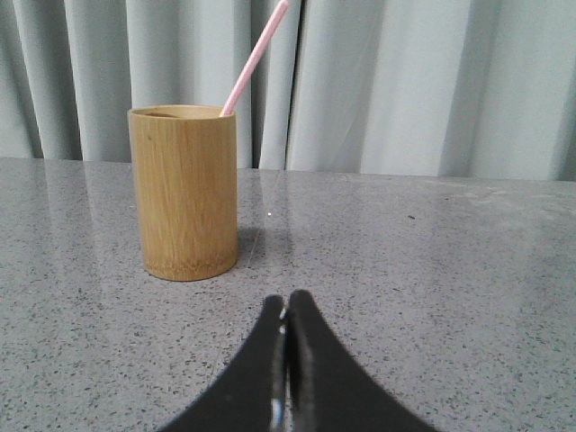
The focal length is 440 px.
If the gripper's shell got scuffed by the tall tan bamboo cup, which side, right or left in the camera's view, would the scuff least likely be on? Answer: Right
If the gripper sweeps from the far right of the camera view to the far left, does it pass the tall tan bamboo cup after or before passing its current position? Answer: After
